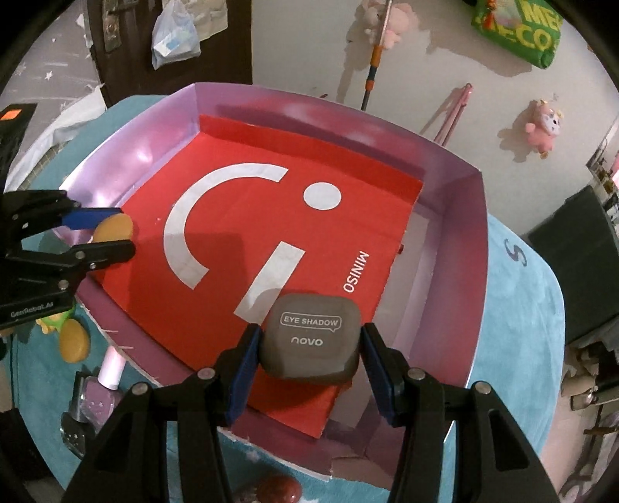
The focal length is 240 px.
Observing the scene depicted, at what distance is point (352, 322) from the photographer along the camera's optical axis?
0.11m

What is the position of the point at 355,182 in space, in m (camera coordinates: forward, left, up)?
(0.205, -0.042, 0.079)

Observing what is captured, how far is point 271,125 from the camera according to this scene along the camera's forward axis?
0.21 meters

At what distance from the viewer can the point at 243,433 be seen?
0.299 feet

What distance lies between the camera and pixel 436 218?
201 mm

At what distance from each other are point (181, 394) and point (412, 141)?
21.7 cm

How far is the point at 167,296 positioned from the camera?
0.493 feet

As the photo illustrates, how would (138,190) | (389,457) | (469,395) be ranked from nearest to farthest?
(469,395) → (389,457) → (138,190)

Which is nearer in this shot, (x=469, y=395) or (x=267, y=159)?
(x=469, y=395)

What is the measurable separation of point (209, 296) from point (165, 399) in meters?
0.10

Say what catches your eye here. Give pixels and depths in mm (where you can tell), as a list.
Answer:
- grey eye shadow case (312,343): 107 mm
- nail polish bottle (99,395)

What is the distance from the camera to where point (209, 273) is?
16.2cm

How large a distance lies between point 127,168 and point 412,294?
29.5 centimetres

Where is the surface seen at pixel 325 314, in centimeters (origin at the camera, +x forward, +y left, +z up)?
(11.6, -0.8, -2.3)

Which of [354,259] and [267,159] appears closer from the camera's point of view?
[354,259]

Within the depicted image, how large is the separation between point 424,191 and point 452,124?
0.93 meters

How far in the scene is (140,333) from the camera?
0.425 ft

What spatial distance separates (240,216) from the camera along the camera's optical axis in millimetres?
187
